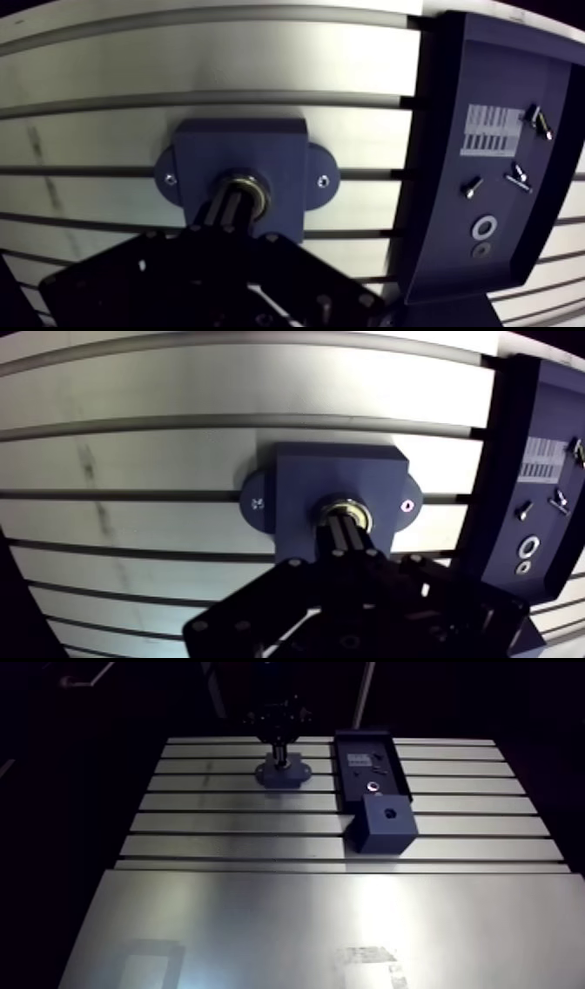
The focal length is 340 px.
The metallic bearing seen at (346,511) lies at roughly 18.1 centimeters from the camera.
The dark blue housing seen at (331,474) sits 18.0 centimeters from the camera.
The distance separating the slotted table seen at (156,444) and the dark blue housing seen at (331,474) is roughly 10.7 centimeters.
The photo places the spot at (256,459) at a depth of 20.2 centimeters.
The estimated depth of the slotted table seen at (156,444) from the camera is 19.6 centimeters.
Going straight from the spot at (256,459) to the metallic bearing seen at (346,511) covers 6.3 centimeters.
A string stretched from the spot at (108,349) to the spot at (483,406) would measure 24.3 centimeters.
